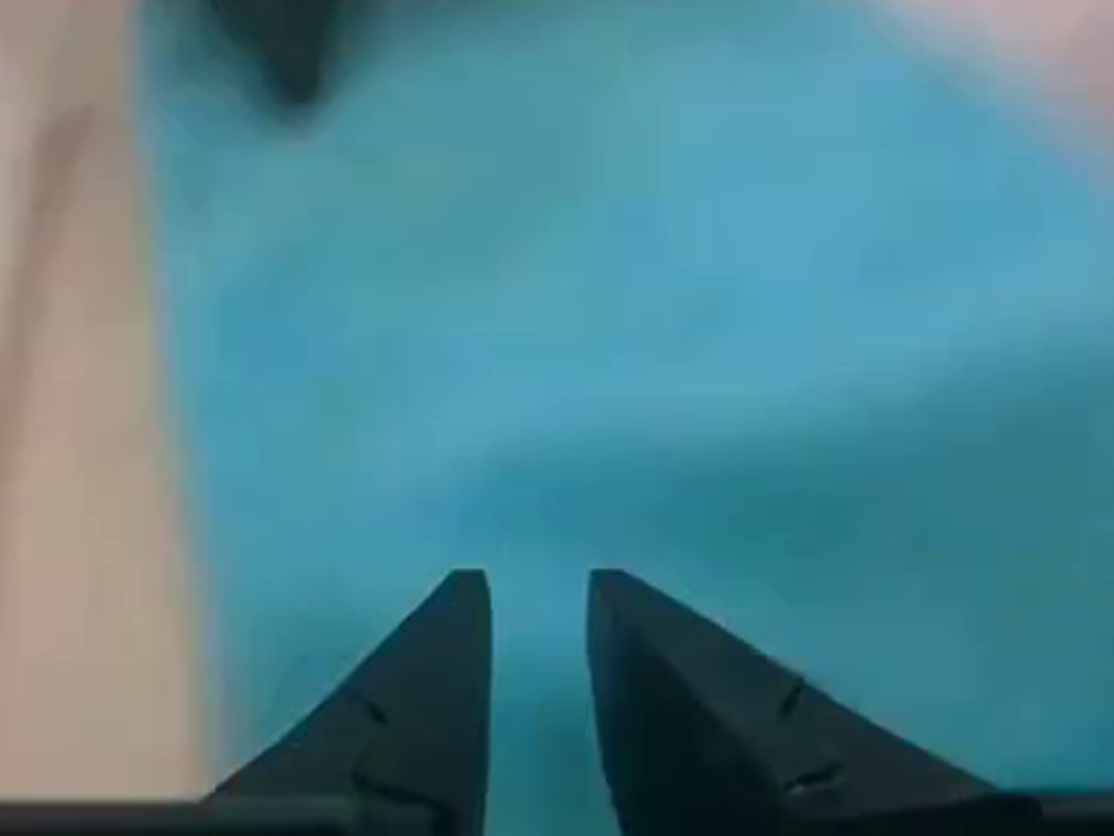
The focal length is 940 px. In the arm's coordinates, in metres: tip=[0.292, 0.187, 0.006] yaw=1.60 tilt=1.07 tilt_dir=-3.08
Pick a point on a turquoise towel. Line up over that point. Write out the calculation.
Turquoise towel: at (670, 303)
Going straight down, the gripper lands at: (538, 705)
Offset right in the picture ≈ 0.030 m
Offset up in the picture ≈ 0.083 m
Picture right, in the arm's axes = (cos(yaw), sin(yaw)) = (cos(1.60), sin(1.60)) = (-0.029, 1.000)
Picture up, in the arm's axes = (-sin(yaw), cos(yaw)) = (-1.000, -0.029)
Move = offset right * picture right + offset up * picture up = 0.030 * (-0.029, 1.000) + 0.083 * (-1.000, -0.029) = (-0.084, 0.028) m
Target = tip + move = (0.292, 0.187) + (-0.084, 0.028) = (0.208, 0.215) m
Length of the move = sqrt((-0.084)^2 + 0.028^2) = 0.089 m
Already lined up (within 0.02 m)? 0.089 >= 0.02, so no
